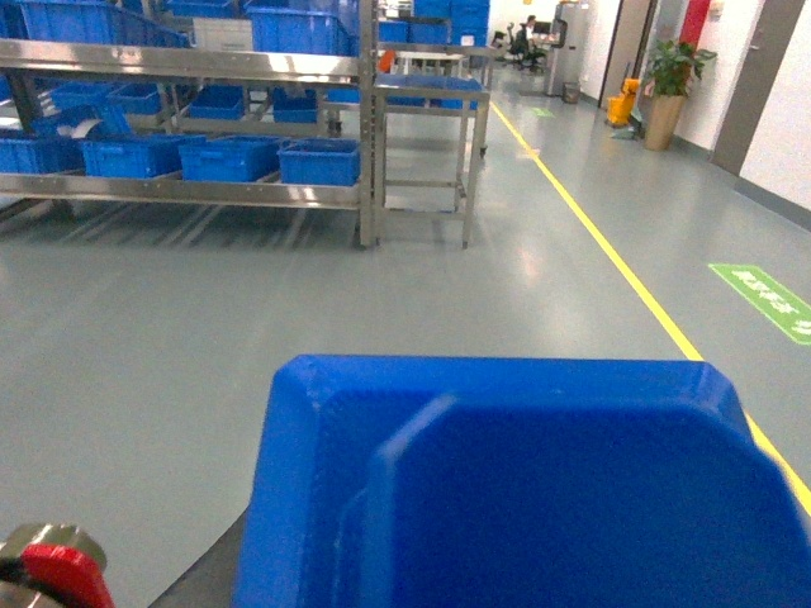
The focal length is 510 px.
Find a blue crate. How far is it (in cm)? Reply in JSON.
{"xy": [311, 161], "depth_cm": 232.5}
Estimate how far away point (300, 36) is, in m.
2.039
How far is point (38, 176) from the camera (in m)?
2.282
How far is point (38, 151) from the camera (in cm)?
227.2
